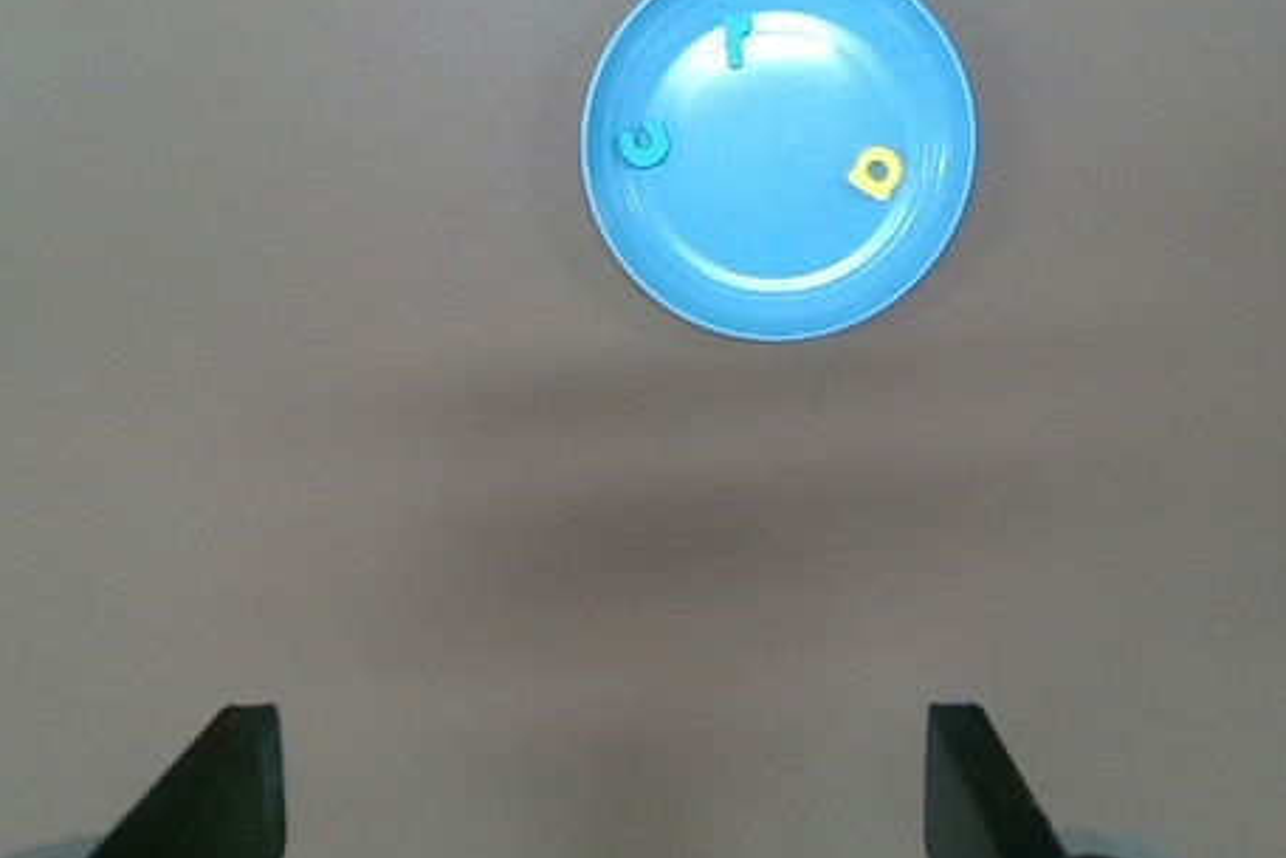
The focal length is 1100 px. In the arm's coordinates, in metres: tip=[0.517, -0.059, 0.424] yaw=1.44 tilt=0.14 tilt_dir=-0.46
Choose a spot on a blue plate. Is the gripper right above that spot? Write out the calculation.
Blue plate: at (776, 131)
Going straight down, the gripper lands at: (692, 260)
Gap right in the picture ≈ 0.044 m
Gap up in the picture ≈ 0.066 m
Picture right, in the arm's axes = (cos(yaw), sin(yaw)) = (cos(1.44), sin(1.44)) = (0.130, 0.991)
Picture up, in the arm's axes = (-sin(yaw), cos(yaw)) = (-0.991, 0.130)
Move = gap right × picture right + gap up × picture up = 0.044 × (0.130, 0.991) + 0.066 × (-0.991, 0.130) = (-0.060, 0.052) m
Target = tip + move = (0.517, -0.059) + (-0.060, 0.052) = (0.457, -0.007) m
Length of the move = √((-0.060)² + 0.052²) = 0.079 m
Lined up (within 0.02 m)? 0.079 ≥ 0.02, so no
